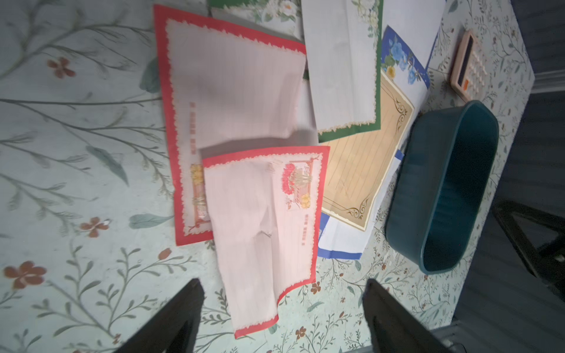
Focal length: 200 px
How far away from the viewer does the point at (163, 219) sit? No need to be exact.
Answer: Close to 7 inches.
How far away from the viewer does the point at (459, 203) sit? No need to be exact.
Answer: Close to 14 inches.
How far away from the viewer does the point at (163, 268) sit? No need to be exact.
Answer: Close to 7 inches.
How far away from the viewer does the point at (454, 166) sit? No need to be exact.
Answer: Close to 14 inches.
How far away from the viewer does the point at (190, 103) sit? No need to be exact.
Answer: Close to 6 inches.
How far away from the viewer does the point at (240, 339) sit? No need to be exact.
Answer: Close to 9 inches.
